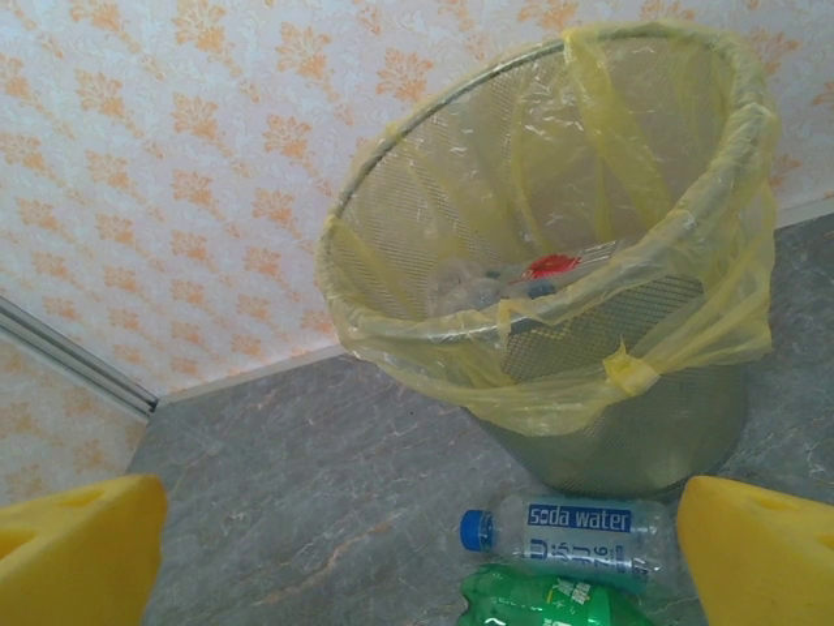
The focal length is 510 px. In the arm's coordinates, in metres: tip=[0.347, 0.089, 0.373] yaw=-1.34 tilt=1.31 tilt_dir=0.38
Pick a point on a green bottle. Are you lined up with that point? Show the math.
Green bottle: pixel (504, 596)
Going straight down, the gripper lands: below the picture
Offset right in the picture ≈ -0.101 m
Offset up in the picture ≈ 0.079 m
Picture right, in the arm's axes = (cos(yaw), sin(yaw)) = (cos(-1.34), sin(-1.34)) = (0.229, -0.973)
Picture up, in the arm's axes = (-sin(yaw), cos(yaw)) = (0.973, 0.229)
Move = offset right * picture right + offset up * picture up = -0.101 * (0.229, -0.973) + 0.079 * (0.973, 0.229) = (0.054, 0.116) m
New position = tip + move = (0.347, 0.089) + (0.054, 0.116) = (0.401, 0.205) m
Length of the move = sqrt(0.054^2 + 0.116^2) = 0.128 m
Lined up (within 0.02 m)? 0.128 >= 0.02, so no
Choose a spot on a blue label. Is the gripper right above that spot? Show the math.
Blue label: pixel (587, 518)
Going straight down, the gripper lands: below the picture
Offset right in the picture ≈ -0.030 m
Offset up in the picture ≈ 0.119 m
Picture right, in the arm's axes = (cos(yaw), sin(yaw)) = (cos(-1.34), sin(-1.34)) = (0.229, -0.973)
Picture up, in the arm's axes = (-sin(yaw), cos(yaw)) = (0.973, 0.229)
Move = offset right * picture right + offset up * picture up = -0.030 * (0.229, -0.973) + 0.119 * (0.973, 0.229) = (0.109, 0.056) m
New position = tip + move = (0.347, 0.089) + (0.109, 0.056) = (0.456, 0.145) m
Length of the move = sqrt(0.109^2 + 0.056^2) = 0.123 m
Lined up (within 0.02 m)? 0.123 >= 0.02, so no
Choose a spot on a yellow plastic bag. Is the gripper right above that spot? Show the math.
Yellow plastic bag: pixel (615, 131)
Going straight down, the gripper lands: below the picture
Offset right in the picture ≈ 0.089 m
Offset up in the picture ≈ 0.311 m
Picture right, in the arm's axes = (cos(yaw), sin(yaw)) = (cos(-1.34), sin(-1.34)) = (0.229, -0.973)
Picture up, in the arm's axes = (-sin(yaw), cos(yaw)) = (0.973, 0.229)
Move = offset right * picture right + offset up * picture up = 0.089 * (0.229, -0.973) + 0.311 * (0.973, 0.229) = (0.323, -0.015) m
New position = tip + move = (0.347, 0.089) + (0.323, -0.015) = (0.670, 0.074) m
Length of the move = sqrt(0.323^2 + (-0.015)^2) = 0.323 m
Lined up (within 0.02 m)? 0.323 >= 0.02, so no
